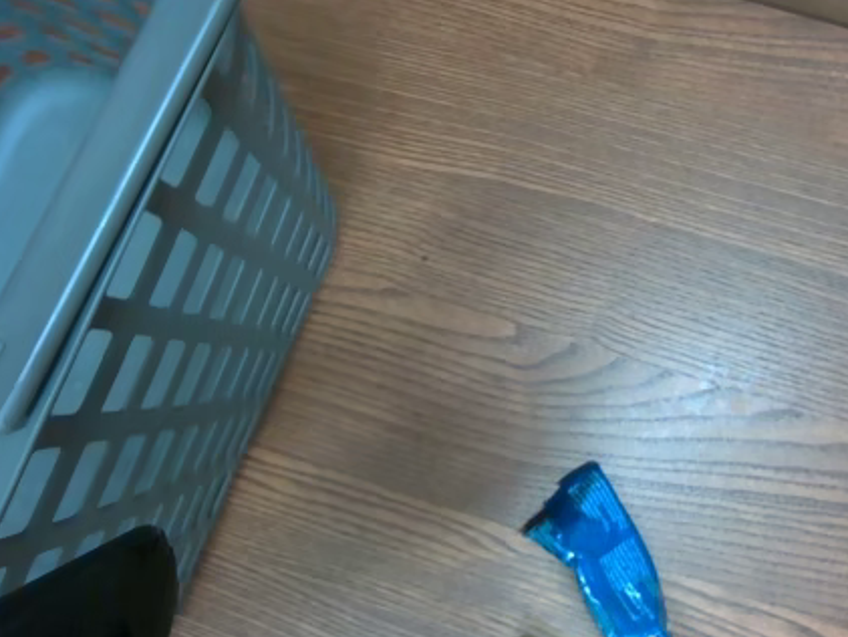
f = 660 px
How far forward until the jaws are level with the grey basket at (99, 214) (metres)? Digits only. 0.076
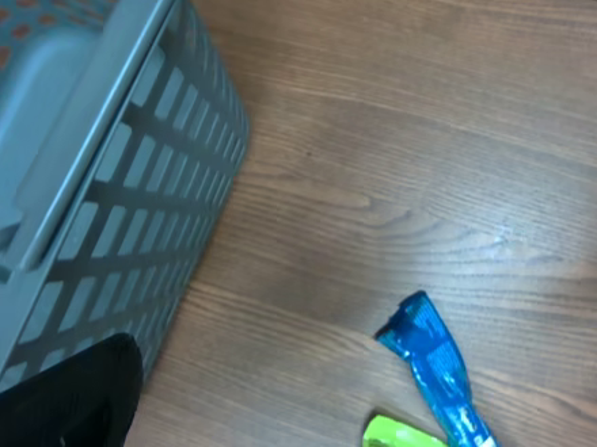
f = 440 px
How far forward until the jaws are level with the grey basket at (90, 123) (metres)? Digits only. 0.076
